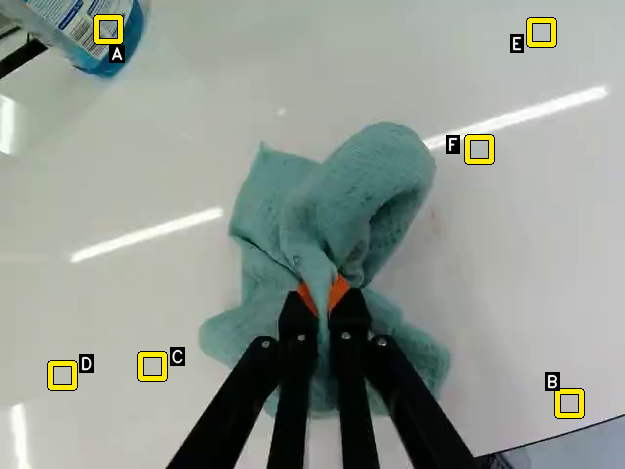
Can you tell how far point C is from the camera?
approx. 0.229m
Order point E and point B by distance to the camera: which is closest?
point B
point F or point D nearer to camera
point F
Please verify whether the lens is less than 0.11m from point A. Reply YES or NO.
NO
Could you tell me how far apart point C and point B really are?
approx. 0.368m
